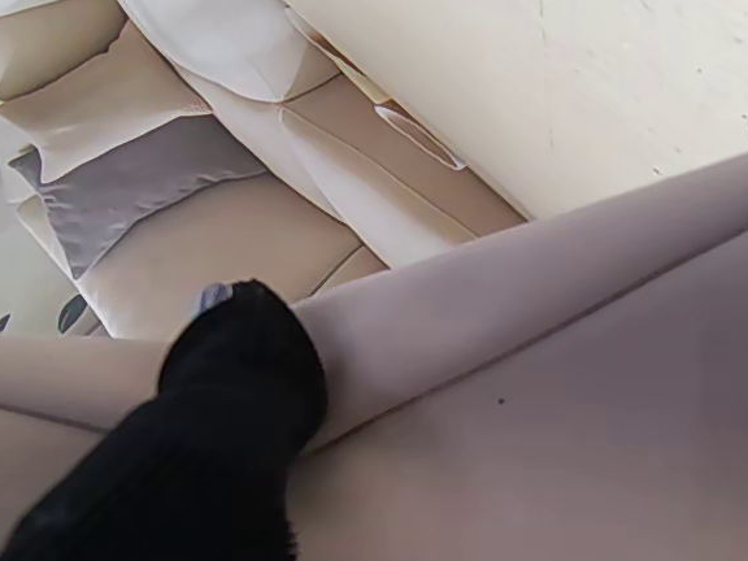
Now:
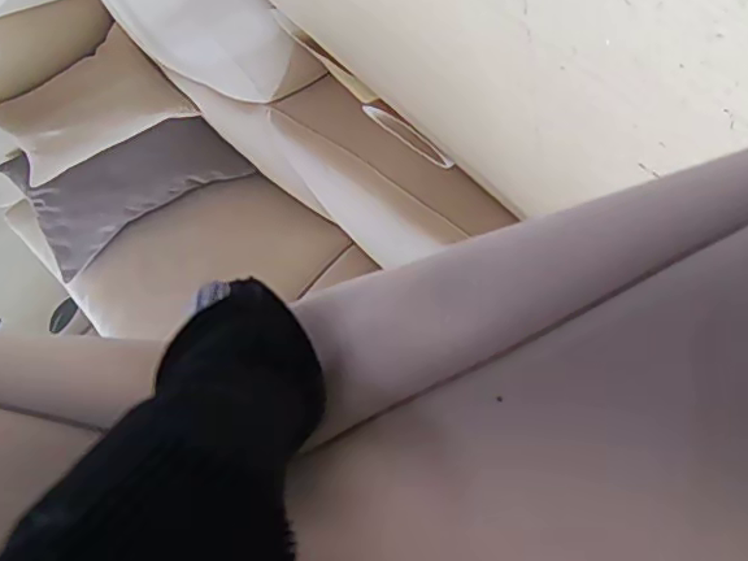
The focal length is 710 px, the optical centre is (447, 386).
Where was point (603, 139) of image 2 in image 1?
[616, 143]
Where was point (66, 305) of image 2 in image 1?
[75, 302]
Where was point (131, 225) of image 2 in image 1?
[142, 222]
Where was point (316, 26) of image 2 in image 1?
[329, 26]
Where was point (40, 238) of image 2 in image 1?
[51, 234]
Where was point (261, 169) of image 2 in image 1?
[272, 168]
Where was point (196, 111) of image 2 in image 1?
[208, 109]
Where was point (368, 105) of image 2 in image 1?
[380, 106]
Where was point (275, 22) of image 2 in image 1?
[289, 21]
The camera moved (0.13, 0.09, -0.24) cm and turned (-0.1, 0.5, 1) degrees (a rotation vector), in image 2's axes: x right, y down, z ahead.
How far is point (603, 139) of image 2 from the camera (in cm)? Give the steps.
Match in image 1: (616, 143)
Lens distortion: small
With the camera's turn undone = (616, 143) rotated by (0.1, -0.5, -1) degrees = (605, 139)
Shift in x = 605 - 603 = 2 px, too small to triangulate
Depth: about 36.8 cm
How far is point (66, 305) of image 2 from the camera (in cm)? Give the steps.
Match in image 1: (75, 302)
Lens distortion: small
With the camera's turn undone = (75, 302) rotated by (0.1, -0.5, -1) degrees = (66, 307)
Shift in y = 307 - 305 = 2 px, too small to triangulate
Depth: about 62.4 cm
